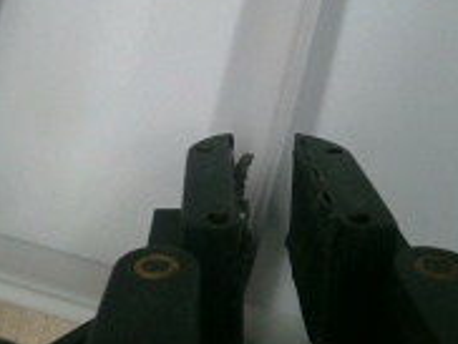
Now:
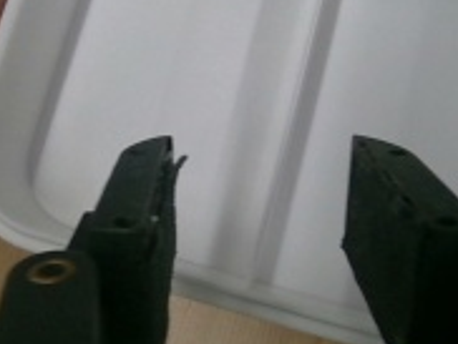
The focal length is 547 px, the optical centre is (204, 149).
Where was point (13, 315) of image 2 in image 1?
on the gripper
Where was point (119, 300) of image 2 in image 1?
on the gripper
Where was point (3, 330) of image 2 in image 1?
on the gripper
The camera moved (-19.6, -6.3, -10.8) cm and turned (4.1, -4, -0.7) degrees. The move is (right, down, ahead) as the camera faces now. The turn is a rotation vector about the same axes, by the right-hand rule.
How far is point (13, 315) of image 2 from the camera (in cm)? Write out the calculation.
Match in image 1: it moves with the camera, so can't triangulate
Depth: about 6.0 cm
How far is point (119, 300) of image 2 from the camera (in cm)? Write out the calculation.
Match in image 1: it moves with the camera, so can't triangulate
Depth: about 7.3 cm
